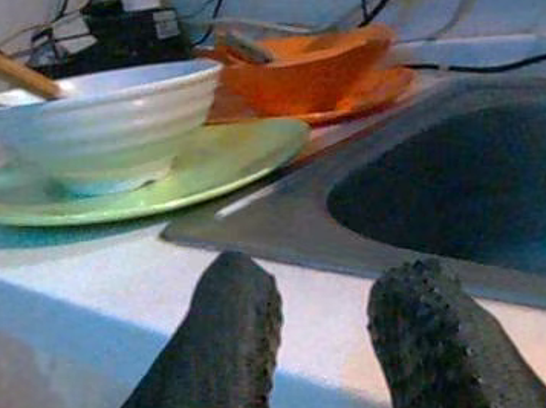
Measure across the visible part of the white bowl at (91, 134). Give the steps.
Physical size ~ 12.1 cm
Edge pixels: (4, 149), (205, 116)
Size in pixels = sqrt((205 - 4)**2 + (149 - 116)**2) = 204 px
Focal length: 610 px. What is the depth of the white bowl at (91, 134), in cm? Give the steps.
Depth = focal length * physical size / size in pixels = 610 * 12.1 / 204 = 36.2 cm
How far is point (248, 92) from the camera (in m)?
0.528
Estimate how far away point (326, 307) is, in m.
0.229
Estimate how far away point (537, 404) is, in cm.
6.6
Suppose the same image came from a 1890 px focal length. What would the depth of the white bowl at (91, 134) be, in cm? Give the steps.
Depth = focal length * physical size / size in pixels = 1890 * 12.1 / 204 = 112.1 cm
